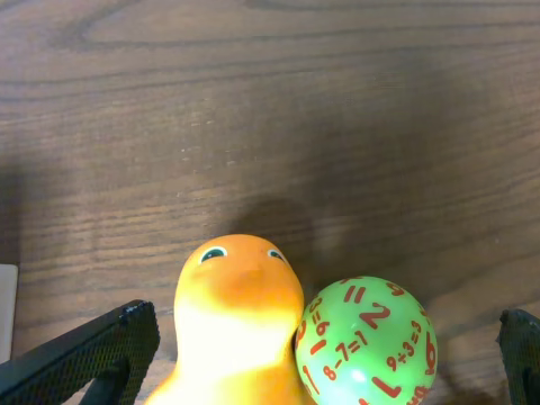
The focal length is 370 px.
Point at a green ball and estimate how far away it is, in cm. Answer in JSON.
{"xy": [367, 354], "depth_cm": 14.4}
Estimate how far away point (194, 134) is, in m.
0.240
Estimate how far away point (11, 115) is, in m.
0.245
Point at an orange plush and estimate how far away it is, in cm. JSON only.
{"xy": [240, 296], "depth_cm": 15.2}
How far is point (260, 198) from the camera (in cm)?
22.8
